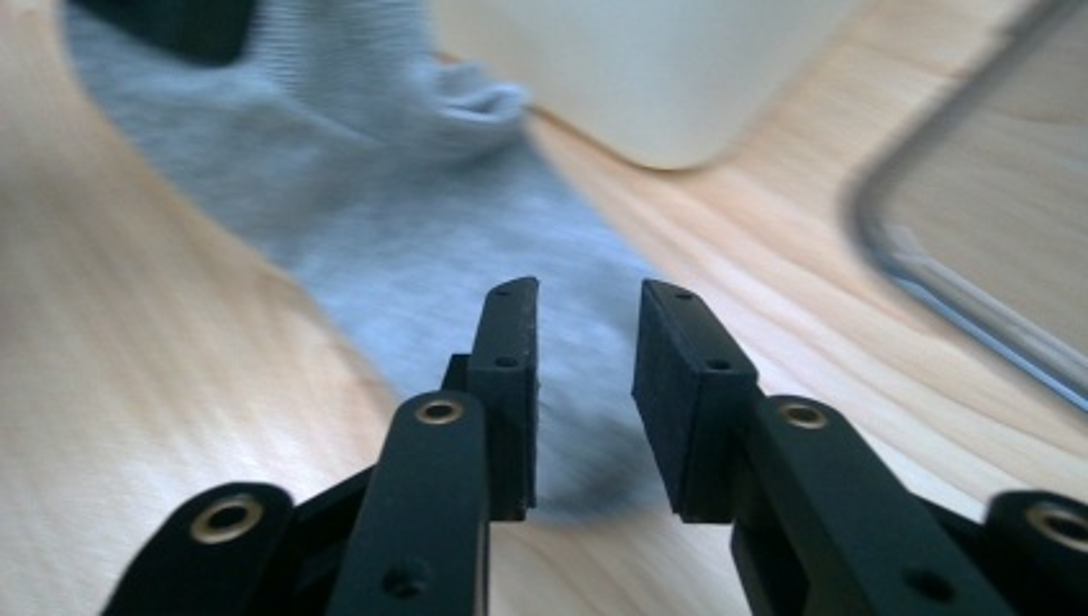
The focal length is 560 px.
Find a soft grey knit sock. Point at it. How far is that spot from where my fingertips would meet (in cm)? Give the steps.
Where the fingertips would meet: pixel (587, 340), depth ≈ 11.2 cm
Soft grey knit sock: pixel (345, 147), depth ≈ 12.8 cm
Ahead = object depth - fingertip depth = 12.8 - 11.2 = 1.6 cm
Right of the fingertips ≈ -5.4 cm
Down from the fingertips ≈ -4.3 cm
Distance = √(ahead² + right² + down²) = √(1.6² + (-5.4)² + (-4.3)²) = 7.1 cm
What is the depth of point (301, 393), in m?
0.14
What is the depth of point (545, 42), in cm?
15.8
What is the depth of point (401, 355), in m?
0.14
